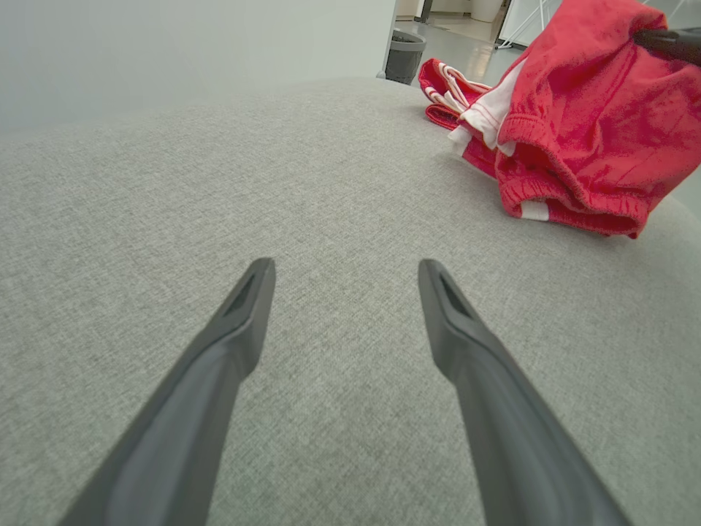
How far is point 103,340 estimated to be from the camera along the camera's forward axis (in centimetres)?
12.1

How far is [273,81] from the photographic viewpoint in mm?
747

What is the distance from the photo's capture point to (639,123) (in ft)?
0.753

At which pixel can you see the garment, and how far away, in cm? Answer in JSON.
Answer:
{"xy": [591, 139], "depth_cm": 23.6}

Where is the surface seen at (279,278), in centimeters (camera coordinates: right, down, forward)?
(-3.2, 0.7, 15.9)

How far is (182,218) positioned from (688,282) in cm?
33.6

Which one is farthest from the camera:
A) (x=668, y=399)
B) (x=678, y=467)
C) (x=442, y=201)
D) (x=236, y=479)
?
(x=442, y=201)

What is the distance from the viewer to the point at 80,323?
124 mm

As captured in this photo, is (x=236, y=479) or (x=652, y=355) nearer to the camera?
(x=236, y=479)

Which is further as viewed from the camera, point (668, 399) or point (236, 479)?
point (668, 399)

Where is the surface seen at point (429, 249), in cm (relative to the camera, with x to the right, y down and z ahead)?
(4.4, -0.8, 20.1)

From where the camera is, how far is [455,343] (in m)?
0.081

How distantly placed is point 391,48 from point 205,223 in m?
1.156

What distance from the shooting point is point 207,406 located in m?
0.066

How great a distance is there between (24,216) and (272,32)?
68.6 centimetres

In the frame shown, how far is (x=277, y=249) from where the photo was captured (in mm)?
173

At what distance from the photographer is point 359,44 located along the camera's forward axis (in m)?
0.915

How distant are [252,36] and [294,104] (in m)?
0.438
